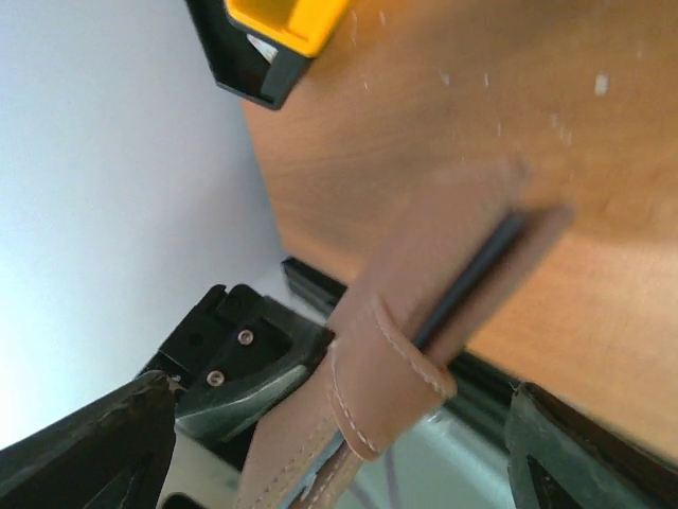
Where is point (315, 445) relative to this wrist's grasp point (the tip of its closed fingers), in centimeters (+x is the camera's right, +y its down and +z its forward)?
(-0.7, 1.3, 0.2)

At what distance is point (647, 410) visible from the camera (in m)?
0.208

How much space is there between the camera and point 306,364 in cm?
12.3

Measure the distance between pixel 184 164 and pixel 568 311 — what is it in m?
0.623

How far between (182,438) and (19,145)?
0.618 metres

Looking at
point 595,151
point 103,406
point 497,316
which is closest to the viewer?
point 103,406

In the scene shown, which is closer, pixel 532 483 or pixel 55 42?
pixel 532 483

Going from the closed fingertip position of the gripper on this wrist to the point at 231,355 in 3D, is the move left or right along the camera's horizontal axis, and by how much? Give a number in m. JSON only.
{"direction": "left", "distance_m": 0.047}

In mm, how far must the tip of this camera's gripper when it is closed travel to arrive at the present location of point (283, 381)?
39

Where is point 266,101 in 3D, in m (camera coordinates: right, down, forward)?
(-0.073, -0.153, 0.418)

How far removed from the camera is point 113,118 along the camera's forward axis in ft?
2.065

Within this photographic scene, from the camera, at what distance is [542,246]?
3.23 inches

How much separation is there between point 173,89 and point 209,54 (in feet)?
0.966

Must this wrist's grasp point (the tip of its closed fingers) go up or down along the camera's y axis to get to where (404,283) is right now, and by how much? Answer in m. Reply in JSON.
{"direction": "up", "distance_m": 0.025}

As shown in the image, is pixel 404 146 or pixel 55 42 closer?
pixel 404 146

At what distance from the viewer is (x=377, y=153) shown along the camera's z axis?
0.347 m

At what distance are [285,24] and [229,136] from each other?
433mm

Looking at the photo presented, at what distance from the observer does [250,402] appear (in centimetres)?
13.9

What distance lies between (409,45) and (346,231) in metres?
0.227

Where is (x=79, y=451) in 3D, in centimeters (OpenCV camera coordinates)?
(-3.8, 3.0, 6.1)

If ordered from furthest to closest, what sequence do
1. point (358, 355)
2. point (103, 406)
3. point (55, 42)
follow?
1. point (55, 42)
2. point (358, 355)
3. point (103, 406)

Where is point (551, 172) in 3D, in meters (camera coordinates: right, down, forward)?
(0.108, -0.041, 0.209)

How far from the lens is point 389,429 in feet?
0.260

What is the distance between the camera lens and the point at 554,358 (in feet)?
0.829

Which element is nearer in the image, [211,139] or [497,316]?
[497,316]

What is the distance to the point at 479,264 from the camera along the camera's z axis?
0.085 metres

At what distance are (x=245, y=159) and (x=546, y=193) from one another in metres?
0.595
